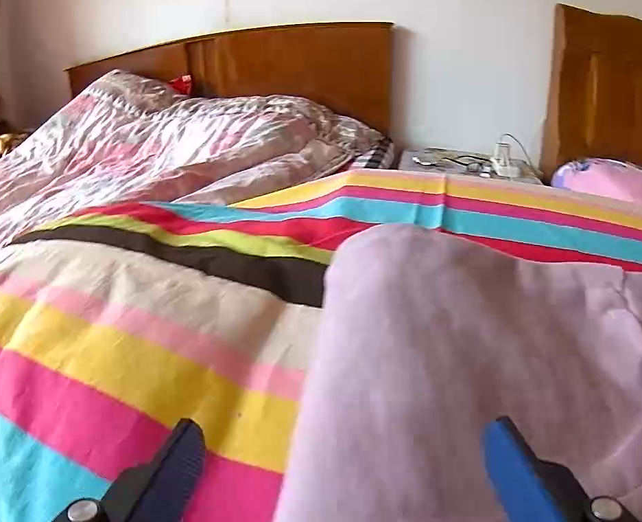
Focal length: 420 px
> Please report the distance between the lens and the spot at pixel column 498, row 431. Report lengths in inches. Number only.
3.8
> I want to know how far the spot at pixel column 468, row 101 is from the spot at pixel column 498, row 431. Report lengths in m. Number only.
1.665
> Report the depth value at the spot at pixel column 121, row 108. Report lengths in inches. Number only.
57.9
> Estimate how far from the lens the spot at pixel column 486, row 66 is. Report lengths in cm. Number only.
143.9
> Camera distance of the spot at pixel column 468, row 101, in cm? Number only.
152.4
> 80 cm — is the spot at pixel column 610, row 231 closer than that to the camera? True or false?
True.
